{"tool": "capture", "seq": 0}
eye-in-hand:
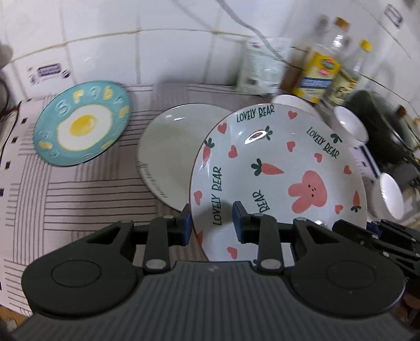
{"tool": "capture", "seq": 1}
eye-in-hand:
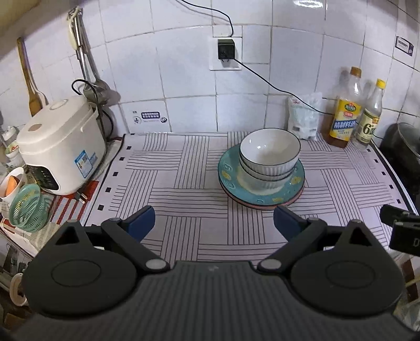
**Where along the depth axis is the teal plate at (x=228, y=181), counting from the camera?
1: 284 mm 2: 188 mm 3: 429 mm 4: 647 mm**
3: 429 mm

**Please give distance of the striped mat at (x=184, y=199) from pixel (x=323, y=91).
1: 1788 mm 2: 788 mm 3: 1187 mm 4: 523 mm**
4: 523 mm

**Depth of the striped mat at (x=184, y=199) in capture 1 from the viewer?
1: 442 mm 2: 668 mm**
1: 442 mm

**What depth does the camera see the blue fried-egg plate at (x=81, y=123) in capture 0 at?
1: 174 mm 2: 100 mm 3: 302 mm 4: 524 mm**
3: 302 mm

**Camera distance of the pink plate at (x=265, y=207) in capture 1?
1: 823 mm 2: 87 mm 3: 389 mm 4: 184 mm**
3: 389 mm

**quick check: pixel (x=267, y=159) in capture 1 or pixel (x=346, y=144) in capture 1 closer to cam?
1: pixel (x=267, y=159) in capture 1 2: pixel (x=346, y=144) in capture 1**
1: pixel (x=267, y=159) in capture 1

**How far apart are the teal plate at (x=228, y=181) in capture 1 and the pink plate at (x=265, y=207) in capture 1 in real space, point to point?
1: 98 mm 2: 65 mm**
1: 98 mm

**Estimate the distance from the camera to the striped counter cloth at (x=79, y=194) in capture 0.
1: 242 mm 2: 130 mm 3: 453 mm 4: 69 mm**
1: 242 mm

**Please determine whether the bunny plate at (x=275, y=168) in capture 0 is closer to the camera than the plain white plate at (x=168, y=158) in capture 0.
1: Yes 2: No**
1: Yes

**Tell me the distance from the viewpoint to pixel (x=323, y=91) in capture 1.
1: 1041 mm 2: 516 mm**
2: 516 mm

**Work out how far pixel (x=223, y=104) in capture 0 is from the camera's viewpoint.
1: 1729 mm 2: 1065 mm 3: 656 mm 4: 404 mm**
4: 404 mm

